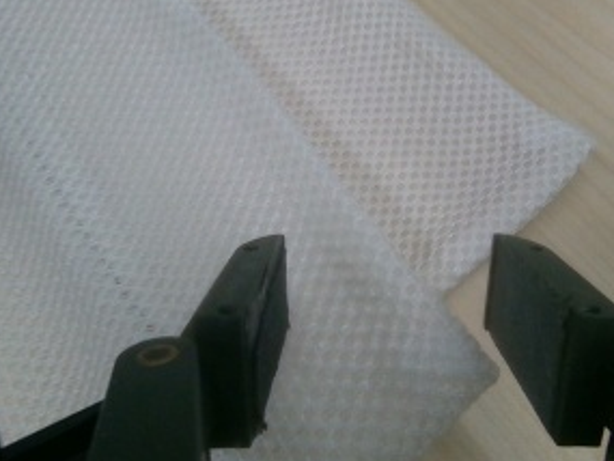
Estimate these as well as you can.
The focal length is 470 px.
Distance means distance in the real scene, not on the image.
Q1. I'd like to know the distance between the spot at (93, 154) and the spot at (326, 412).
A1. 12 centimeters

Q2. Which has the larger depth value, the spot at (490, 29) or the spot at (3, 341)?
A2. the spot at (490, 29)

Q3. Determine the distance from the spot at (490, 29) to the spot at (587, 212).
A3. 8 centimeters

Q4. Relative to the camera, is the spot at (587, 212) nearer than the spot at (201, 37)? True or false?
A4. true

